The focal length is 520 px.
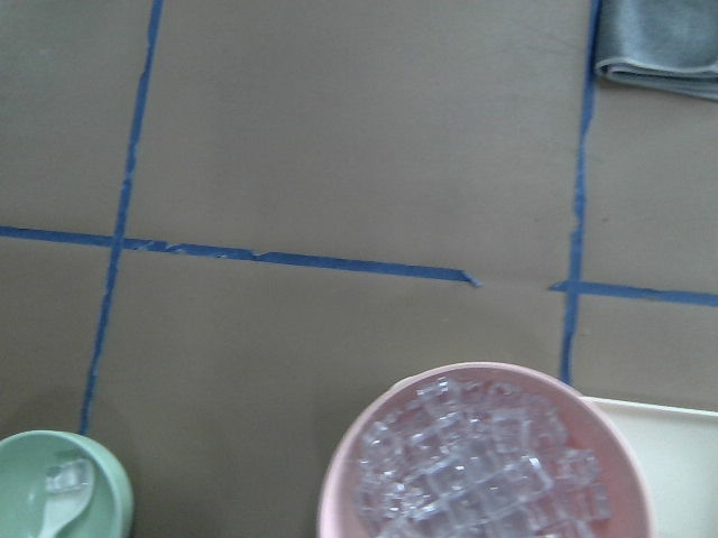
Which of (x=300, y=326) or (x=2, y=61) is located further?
(x=2, y=61)

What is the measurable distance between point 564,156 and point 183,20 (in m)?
0.37

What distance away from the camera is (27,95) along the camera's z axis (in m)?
0.50

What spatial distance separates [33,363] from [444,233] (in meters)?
0.38

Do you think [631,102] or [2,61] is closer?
[631,102]

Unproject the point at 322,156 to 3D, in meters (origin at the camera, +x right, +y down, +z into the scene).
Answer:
(-0.034, -0.099, 0.463)

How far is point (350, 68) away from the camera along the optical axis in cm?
47.1

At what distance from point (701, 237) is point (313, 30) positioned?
0.38m

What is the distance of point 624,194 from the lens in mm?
433

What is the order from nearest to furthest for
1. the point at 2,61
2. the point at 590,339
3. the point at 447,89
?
the point at 590,339 < the point at 447,89 < the point at 2,61

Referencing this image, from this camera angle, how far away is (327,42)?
47.6 centimetres

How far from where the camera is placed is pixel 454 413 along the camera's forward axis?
1.202 feet

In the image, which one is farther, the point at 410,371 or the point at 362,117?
the point at 362,117

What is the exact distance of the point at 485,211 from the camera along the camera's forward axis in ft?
1.45

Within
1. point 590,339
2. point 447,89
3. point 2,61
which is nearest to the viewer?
point 590,339

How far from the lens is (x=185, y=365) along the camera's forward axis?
1.476 feet

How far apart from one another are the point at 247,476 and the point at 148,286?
186mm

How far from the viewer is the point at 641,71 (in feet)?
1.40

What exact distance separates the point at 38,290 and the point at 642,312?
0.52 meters

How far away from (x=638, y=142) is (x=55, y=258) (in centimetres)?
52.4

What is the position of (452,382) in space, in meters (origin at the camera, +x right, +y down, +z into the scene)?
(0.065, 0.081, 0.363)

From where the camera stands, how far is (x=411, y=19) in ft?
1.54

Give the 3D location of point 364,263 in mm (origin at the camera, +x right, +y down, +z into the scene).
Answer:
(3, -3, 447)
